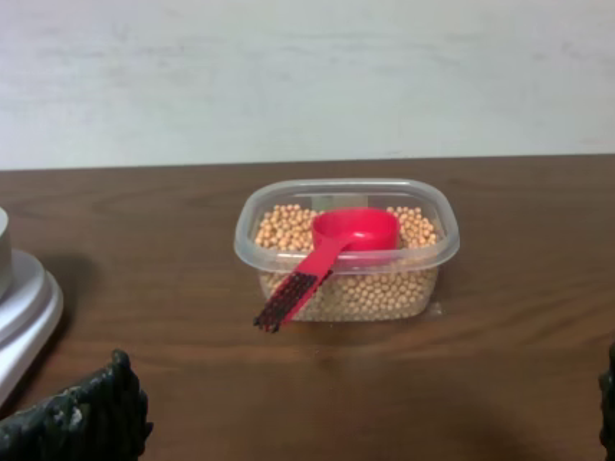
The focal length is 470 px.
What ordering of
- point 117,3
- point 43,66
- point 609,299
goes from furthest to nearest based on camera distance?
point 43,66
point 117,3
point 609,299

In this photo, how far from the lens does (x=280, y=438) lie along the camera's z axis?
0.893 ft

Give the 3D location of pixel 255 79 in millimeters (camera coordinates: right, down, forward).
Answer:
(-60, -177, 560)

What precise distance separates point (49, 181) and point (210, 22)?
0.281 meters

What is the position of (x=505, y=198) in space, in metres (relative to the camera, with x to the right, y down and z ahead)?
(0.221, -0.035, 0.500)

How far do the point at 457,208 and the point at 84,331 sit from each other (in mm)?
362

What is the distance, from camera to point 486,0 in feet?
1.649

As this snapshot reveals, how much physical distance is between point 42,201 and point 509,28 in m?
0.569

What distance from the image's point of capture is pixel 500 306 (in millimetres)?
350

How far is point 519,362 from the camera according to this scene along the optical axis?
0.990 feet

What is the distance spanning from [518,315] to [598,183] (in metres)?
0.286

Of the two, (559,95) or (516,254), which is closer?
(516,254)

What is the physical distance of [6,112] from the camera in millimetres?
591

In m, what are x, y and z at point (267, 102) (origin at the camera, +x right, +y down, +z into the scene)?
(-0.046, -0.155, 0.574)

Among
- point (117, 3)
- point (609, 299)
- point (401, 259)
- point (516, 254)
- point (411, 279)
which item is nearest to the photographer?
point (401, 259)

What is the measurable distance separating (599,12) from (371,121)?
293 millimetres

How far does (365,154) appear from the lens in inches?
23.83

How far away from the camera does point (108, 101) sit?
58.0 centimetres

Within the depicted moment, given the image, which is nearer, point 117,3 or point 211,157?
point 117,3

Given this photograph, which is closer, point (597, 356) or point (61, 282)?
point (597, 356)

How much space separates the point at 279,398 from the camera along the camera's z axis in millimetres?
296

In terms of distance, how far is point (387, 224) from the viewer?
32.7 centimetres

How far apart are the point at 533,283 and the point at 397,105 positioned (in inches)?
11.50
